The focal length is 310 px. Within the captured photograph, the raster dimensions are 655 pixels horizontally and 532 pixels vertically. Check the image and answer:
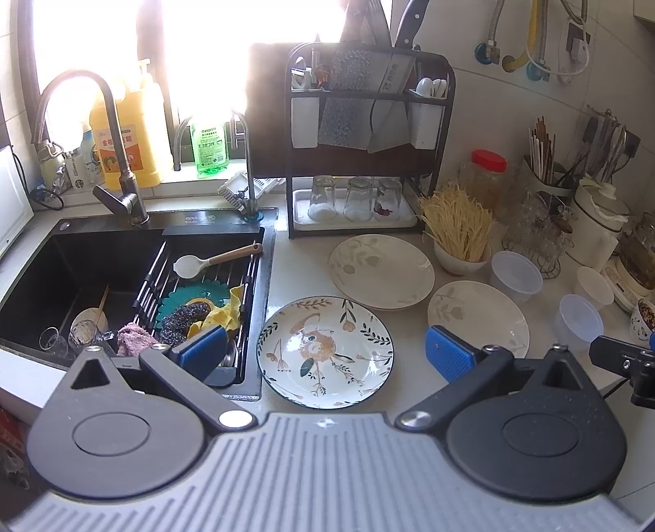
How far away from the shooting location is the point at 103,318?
589 millimetres

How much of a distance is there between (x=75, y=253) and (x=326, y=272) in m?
0.706

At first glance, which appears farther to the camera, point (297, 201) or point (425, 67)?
point (297, 201)

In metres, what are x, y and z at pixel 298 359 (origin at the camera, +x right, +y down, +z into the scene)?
(-0.039, 0.139, 0.400)

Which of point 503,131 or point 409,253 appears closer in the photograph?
point 409,253

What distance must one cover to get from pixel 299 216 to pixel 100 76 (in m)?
0.537

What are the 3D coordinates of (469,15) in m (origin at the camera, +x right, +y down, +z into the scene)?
(0.306, -0.523, 0.450)

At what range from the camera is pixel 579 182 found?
574 millimetres

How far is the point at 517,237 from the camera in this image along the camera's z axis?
556 millimetres

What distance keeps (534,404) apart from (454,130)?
2.357ft

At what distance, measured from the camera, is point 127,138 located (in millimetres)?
576

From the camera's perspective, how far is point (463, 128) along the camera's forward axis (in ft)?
2.086

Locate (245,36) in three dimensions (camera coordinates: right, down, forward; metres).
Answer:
(-0.194, -0.520, 0.564)

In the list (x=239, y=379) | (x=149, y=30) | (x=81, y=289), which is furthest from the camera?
(x=81, y=289)

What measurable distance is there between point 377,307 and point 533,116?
65.8 cm

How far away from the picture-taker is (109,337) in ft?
1.620

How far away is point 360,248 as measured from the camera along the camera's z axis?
57.0 cm

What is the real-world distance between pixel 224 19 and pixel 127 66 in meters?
0.264

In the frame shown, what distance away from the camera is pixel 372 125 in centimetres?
49.5

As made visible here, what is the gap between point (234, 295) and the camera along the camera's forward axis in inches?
20.22

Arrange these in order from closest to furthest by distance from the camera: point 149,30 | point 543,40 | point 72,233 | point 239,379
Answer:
point 239,379 → point 543,40 → point 149,30 → point 72,233

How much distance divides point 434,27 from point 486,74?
6.59 inches
